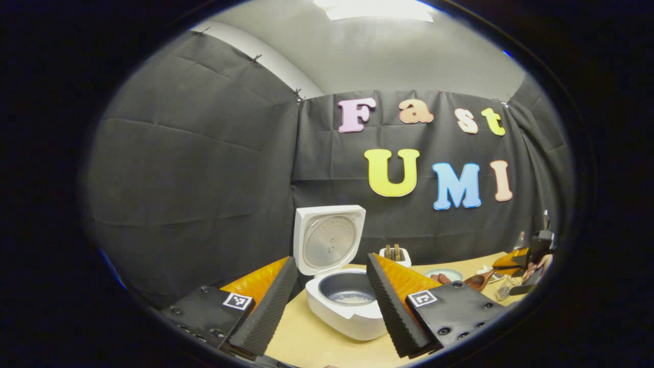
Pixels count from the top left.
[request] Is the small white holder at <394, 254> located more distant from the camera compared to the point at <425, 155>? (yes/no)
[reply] no
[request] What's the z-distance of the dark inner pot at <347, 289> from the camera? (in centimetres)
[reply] 49.8 cm
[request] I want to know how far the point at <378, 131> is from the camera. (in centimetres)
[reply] 100.7 cm
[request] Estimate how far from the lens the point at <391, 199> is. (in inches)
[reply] 36.1 in
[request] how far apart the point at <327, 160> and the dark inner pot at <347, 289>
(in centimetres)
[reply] 88.7 cm
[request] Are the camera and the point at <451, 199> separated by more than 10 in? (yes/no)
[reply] yes
